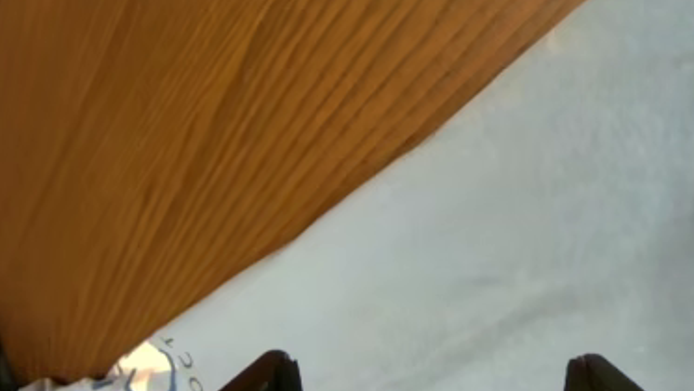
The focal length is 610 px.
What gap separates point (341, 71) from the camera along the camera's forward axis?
10.91 inches

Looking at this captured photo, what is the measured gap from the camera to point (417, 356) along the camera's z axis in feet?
0.898

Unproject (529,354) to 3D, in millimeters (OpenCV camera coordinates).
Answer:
(72, 62, 232)

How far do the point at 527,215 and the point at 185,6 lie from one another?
237 mm

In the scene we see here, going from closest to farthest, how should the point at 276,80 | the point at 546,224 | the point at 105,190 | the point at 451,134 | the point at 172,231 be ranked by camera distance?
the point at 546,224 → the point at 451,134 → the point at 276,80 → the point at 172,231 → the point at 105,190

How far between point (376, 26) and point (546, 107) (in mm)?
87

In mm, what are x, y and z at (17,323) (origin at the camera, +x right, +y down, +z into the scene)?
(-323, 125, 655)

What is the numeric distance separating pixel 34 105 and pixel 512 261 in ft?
1.474

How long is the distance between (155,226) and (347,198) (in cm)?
18.6

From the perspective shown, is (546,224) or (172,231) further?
(172,231)

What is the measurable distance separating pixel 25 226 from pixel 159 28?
309mm

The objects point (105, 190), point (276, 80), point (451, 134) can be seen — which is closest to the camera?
point (451, 134)

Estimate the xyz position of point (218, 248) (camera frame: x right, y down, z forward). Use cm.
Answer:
(-7.4, 3.1, 37.5)

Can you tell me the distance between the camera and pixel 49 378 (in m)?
0.590

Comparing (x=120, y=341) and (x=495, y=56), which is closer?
(x=495, y=56)

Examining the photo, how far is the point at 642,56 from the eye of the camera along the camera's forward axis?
17.9 centimetres

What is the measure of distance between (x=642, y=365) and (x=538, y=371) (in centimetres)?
4.2

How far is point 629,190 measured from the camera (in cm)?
19.1

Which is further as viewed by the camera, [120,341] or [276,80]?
[120,341]

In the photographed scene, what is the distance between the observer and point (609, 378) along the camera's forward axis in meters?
0.078

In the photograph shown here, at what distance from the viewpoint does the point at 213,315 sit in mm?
387

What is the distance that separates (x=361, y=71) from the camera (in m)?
0.268

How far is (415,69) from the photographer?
0.808ft
